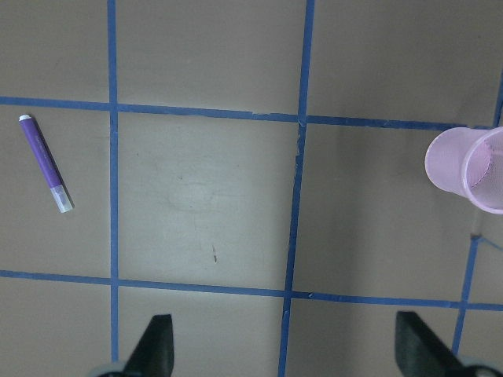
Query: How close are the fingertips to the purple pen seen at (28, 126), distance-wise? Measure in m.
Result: 0.446
